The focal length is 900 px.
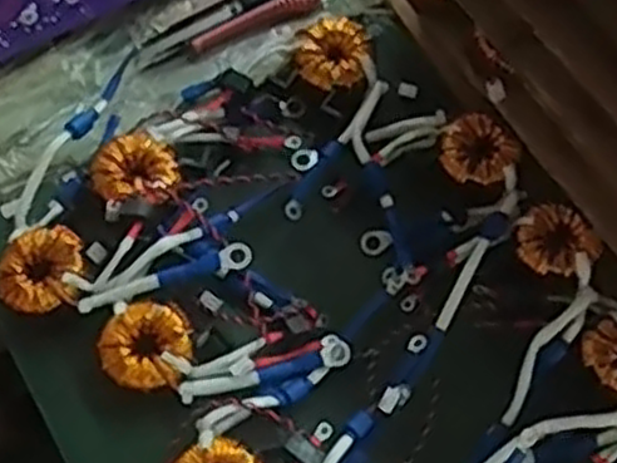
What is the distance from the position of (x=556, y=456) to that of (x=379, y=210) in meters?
0.204

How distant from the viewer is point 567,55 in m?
0.541

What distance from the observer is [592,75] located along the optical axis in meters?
0.533

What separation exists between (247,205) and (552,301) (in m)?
0.220

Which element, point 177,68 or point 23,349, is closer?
point 23,349

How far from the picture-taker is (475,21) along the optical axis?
608mm

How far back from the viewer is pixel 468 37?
630mm

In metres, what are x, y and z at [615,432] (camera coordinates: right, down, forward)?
(0.196, 0.128, 0.574)

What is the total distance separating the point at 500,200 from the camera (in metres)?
0.632

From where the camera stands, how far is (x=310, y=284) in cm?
63.0

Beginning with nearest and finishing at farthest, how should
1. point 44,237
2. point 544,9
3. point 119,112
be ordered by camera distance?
point 544,9 → point 44,237 → point 119,112

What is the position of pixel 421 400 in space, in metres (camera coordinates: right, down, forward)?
(0.074, 0.110, 0.586)

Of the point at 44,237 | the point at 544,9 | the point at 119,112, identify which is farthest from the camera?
the point at 119,112

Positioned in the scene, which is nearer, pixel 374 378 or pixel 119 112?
pixel 374 378

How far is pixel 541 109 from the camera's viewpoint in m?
0.594

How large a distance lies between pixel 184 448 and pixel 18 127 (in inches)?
10.74

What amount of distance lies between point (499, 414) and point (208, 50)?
34.5 cm

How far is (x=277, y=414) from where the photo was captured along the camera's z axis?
0.565 metres

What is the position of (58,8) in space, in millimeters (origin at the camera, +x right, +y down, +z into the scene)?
(-188, -167, 681)

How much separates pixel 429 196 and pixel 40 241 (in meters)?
0.271

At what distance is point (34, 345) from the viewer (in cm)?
60.7

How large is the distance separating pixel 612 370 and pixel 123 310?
12.41 inches

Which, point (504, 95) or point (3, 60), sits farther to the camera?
point (3, 60)
